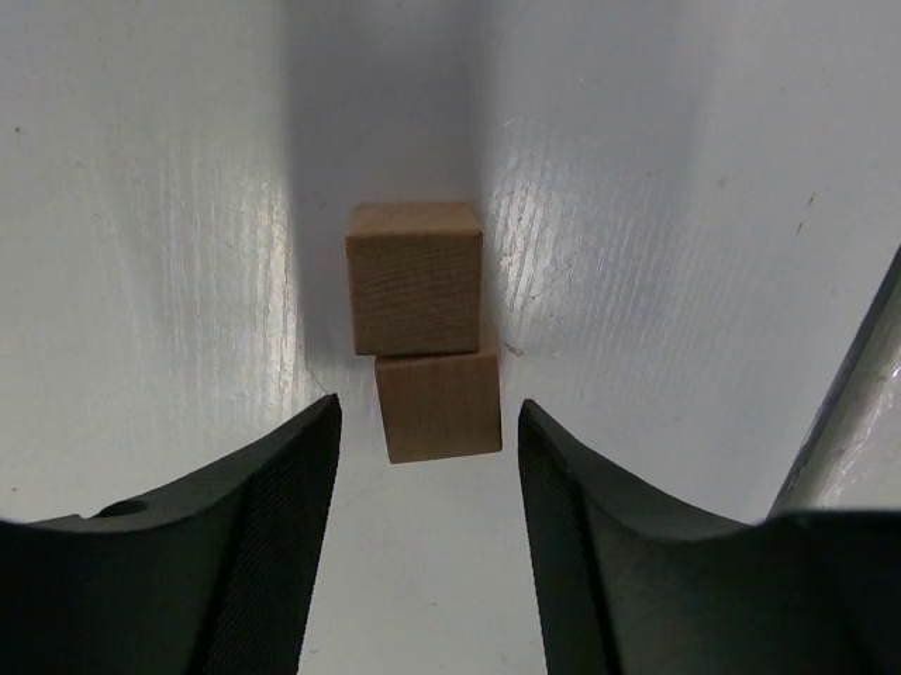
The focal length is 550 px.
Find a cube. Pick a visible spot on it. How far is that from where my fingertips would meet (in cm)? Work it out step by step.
Where the fingertips would meet: at (426, 406), depth ≈ 14.9 cm
Cube: at (414, 253), depth ≈ 11.9 cm
Ahead = object depth − fingertip depth = 11.9 − 14.9 = -3.0 cm
Right of the fingertips ≈ -0.1 cm
Down from the fingertips ≈ -3.7 cm
Distance = √(ahead² + right² + down²) = √((-3.0)² + (-0.1)² + (-3.7)²) = 4.8 cm
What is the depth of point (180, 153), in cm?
13.3
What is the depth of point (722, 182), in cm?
14.7
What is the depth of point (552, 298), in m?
0.158
